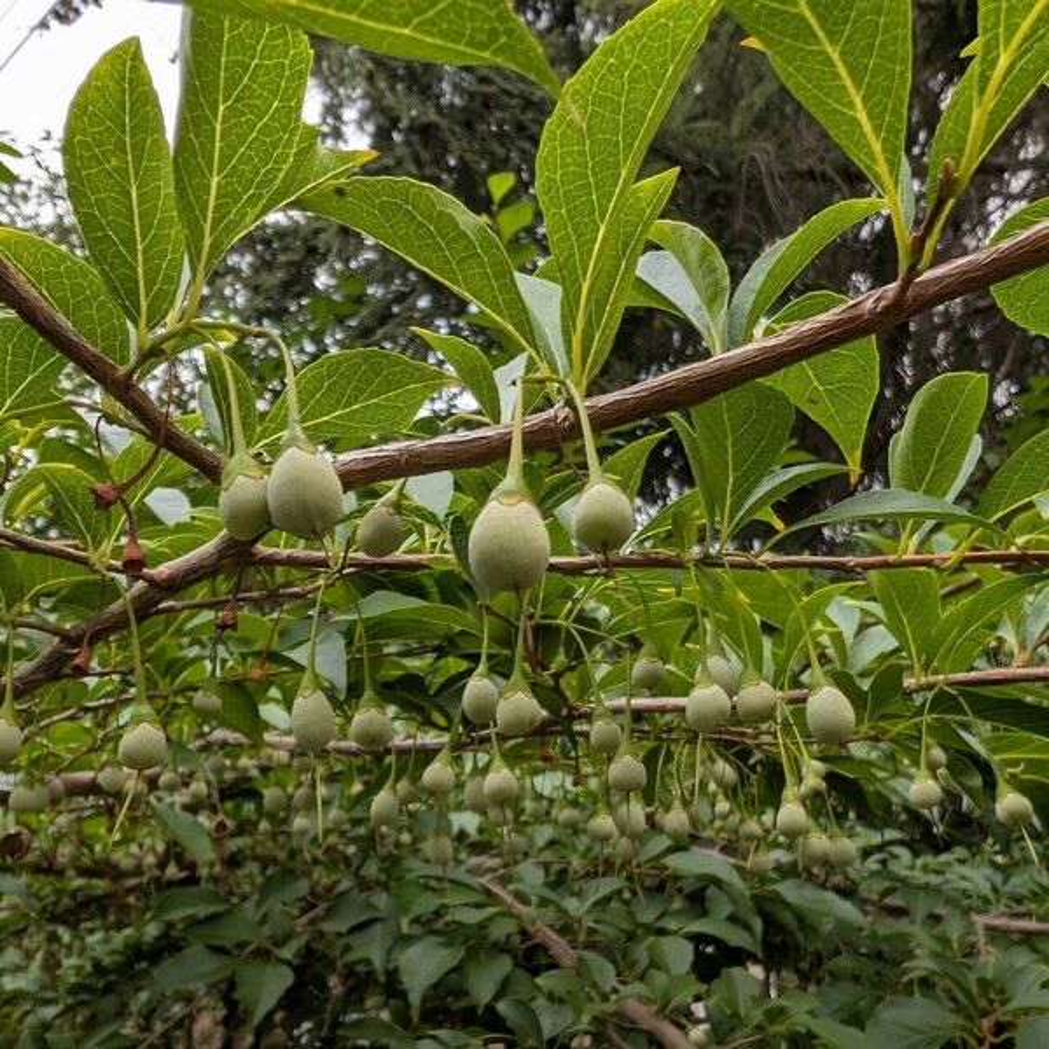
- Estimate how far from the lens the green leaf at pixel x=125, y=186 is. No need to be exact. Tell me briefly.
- Roughly 246 mm.
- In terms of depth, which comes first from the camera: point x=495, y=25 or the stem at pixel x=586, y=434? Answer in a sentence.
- Point x=495, y=25 is closer.
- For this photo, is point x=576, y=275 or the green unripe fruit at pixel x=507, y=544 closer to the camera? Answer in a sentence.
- Pretty sure it's the green unripe fruit at pixel x=507, y=544.
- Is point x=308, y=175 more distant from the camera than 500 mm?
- No
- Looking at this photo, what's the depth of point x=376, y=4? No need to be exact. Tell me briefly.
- About 179 mm.
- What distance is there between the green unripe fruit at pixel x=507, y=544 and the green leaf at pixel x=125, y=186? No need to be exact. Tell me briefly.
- Just about 78 mm.
